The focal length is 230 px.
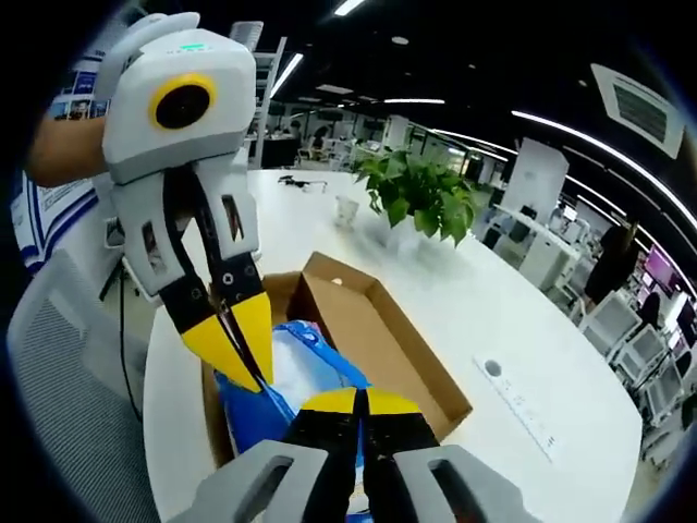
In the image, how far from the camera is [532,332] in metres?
0.498

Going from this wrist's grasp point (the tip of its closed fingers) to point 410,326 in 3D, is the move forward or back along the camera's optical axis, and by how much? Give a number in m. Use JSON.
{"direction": "forward", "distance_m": 0.243}

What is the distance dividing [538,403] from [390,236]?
58.7 cm

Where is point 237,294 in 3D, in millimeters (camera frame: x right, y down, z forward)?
(-58, 7, 99)

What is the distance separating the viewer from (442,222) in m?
0.590

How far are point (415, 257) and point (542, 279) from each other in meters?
2.660

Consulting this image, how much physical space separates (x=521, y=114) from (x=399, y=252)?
4301mm

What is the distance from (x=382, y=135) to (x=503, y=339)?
6.668 m

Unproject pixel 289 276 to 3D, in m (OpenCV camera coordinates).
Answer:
(-0.110, -0.006, 0.350)

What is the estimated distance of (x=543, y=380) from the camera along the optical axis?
36.0 cm

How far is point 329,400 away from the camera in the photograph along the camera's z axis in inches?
3.46

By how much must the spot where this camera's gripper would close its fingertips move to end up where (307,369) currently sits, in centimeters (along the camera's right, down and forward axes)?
(-4.2, -0.1, 0.2)

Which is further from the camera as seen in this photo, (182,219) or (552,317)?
(552,317)

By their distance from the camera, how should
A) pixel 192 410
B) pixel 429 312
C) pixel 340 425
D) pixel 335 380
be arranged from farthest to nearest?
1. pixel 429 312
2. pixel 192 410
3. pixel 335 380
4. pixel 340 425

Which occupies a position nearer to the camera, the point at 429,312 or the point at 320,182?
the point at 429,312

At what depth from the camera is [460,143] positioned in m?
4.901

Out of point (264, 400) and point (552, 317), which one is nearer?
point (264, 400)

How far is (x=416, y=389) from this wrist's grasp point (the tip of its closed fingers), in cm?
21.1

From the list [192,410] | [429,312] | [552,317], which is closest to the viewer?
[192,410]

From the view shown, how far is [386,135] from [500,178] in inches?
128.12

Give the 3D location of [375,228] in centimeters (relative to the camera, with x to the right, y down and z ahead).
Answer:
(5.6, -18.5, 81.1)

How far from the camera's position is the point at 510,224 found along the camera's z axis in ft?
12.313

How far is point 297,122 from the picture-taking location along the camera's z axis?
4.902 m

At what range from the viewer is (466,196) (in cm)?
55.1

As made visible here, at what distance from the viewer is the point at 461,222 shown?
0.563 m

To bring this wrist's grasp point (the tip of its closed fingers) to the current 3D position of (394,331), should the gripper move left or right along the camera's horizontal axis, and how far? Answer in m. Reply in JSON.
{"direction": "right", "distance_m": 0.049}

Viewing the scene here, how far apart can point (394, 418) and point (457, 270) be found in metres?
0.682
